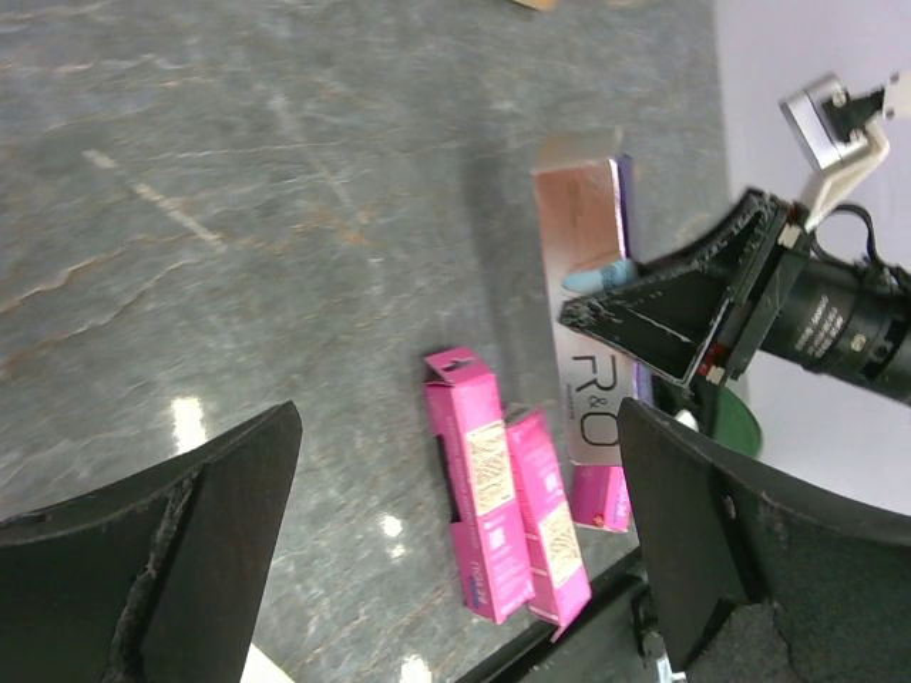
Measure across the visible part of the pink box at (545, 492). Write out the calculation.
Real span ≈ 16.5 cm
Edges: (534, 411), (564, 630)
Apparent span = sqrt((564 - 534)^2 + (630 - 411)^2) = 221 px
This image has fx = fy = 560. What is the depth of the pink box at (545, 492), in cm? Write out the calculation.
Depth = focal length * real span / apparent span = 560 * 16.5 / 221 = 41.8 cm
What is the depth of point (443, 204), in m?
0.381
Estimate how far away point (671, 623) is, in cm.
11.1
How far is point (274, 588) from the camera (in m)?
0.287
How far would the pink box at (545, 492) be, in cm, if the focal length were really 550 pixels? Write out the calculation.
Depth = focal length * real span / apparent span = 550 * 16.5 / 221 = 41.1 cm
